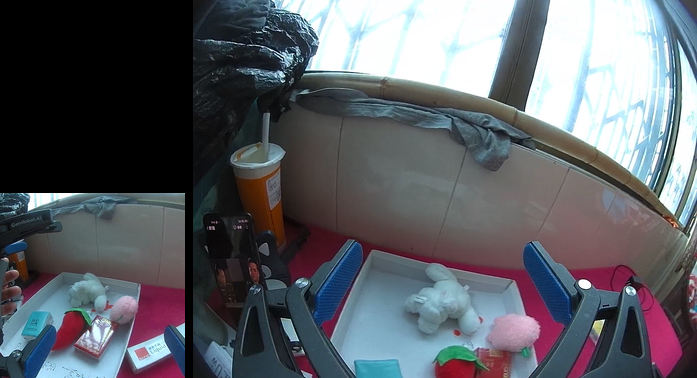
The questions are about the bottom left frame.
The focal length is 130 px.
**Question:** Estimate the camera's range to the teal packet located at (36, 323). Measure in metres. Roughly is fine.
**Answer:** 0.25

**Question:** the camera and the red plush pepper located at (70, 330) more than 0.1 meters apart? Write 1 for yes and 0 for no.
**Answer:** 1

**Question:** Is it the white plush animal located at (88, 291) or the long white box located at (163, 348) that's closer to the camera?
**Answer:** long white box

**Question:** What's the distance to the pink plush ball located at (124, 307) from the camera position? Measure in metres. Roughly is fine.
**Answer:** 0.22

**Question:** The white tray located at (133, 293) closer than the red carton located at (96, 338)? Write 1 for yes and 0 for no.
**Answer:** 0

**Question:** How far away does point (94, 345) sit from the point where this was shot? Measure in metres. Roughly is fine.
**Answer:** 0.21

